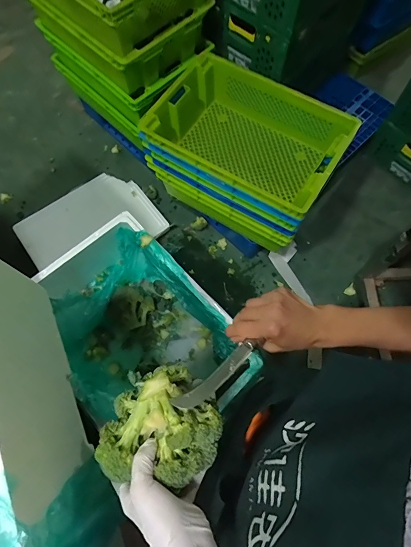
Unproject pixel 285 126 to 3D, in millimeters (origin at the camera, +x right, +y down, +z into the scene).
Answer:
(279, -511, 1174)

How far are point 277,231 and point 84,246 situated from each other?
23.13 inches

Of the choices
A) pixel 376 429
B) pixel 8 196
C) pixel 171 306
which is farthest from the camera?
pixel 8 196

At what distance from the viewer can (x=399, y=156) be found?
1.358 metres

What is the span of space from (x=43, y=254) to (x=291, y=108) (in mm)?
1082

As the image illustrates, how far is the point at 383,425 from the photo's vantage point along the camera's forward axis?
0.887 feet

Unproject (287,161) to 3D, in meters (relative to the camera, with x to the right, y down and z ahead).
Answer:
(0.286, -0.392, 1.178)

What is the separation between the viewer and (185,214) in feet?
4.754

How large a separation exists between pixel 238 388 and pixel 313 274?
1.978 ft

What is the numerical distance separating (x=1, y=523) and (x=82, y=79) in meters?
1.452

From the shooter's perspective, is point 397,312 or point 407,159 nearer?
point 397,312

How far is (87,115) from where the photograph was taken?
1595 millimetres

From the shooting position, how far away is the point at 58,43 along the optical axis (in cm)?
123.3

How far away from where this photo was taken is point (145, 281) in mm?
1067

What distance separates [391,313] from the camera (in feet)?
1.292

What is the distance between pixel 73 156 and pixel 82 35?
587 mm

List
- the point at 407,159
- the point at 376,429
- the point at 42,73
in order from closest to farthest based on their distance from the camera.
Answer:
1. the point at 376,429
2. the point at 407,159
3. the point at 42,73

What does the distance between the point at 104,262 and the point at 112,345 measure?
26.2 centimetres

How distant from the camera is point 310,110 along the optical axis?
3.539ft

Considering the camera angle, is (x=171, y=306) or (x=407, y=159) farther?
(x=407, y=159)

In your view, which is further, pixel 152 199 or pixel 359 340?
pixel 152 199

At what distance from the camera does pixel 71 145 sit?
157.7cm

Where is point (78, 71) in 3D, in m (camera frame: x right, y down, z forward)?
(-0.485, -0.770, 1.287)
